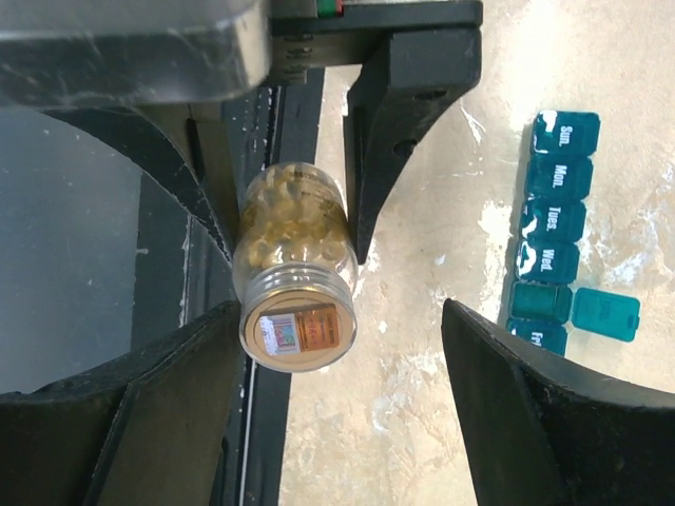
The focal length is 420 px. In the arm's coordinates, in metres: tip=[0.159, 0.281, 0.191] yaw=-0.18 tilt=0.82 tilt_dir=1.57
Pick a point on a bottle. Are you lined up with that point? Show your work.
Bottle: pixel (293, 266)
Going straight down, the gripper lands at: (341, 309)
Offset right in the image ≈ -0.015 m
Offset up in the image ≈ 0.016 m
Image right, in the arm's axes = (cos(yaw), sin(yaw)) = (cos(-0.18), sin(-0.18)) = (0.984, -0.179)
Image up, in the arm's axes = (-sin(yaw), cos(yaw)) = (0.179, 0.984)
Move = offset right × image right + offset up × image up = -0.015 × (0.984, -0.179) + 0.016 × (0.179, 0.984) = (-0.012, 0.018) m
Goal = tip + move = (0.159, 0.281) + (-0.012, 0.018) = (0.147, 0.299) m
Distance to move = √((-0.012)² + 0.018²) = 0.022 m
Lined up (within 0.02 m)? 0.022 ≥ 0.02, so no
